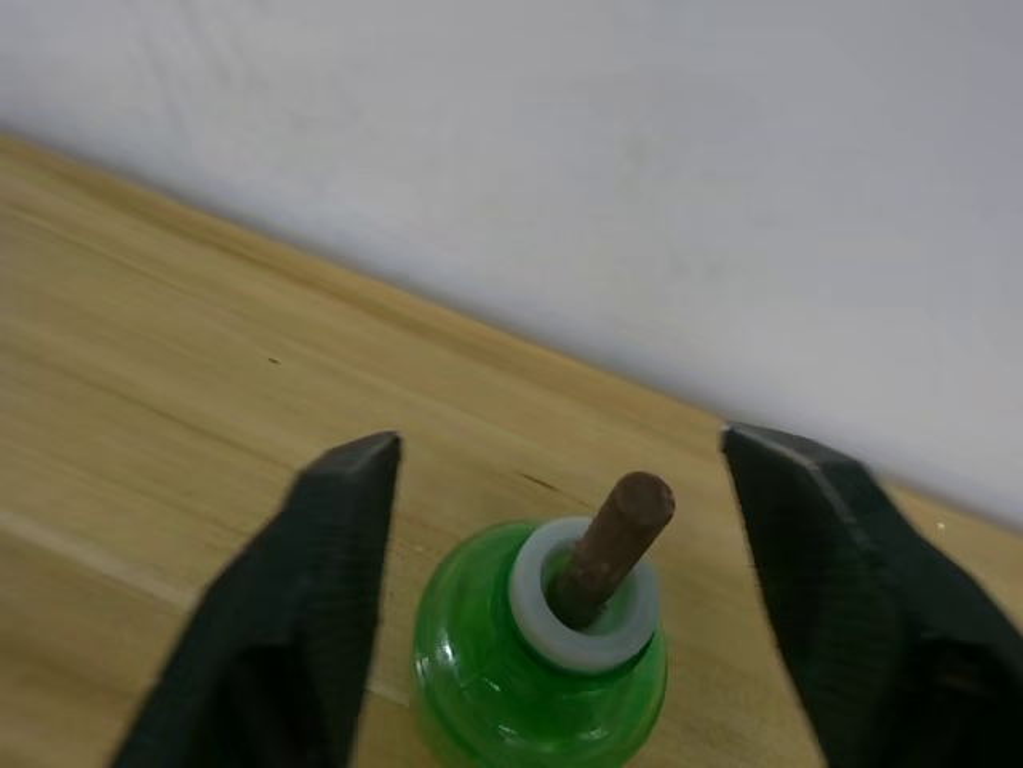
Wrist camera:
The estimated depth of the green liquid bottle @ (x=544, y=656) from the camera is 8.7 centimetres.
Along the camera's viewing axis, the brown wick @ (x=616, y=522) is 8.0 centimetres out.
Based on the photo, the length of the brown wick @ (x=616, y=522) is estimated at 2.5 centimetres.
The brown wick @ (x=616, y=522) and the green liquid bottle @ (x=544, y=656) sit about 2.3 centimetres from each other.
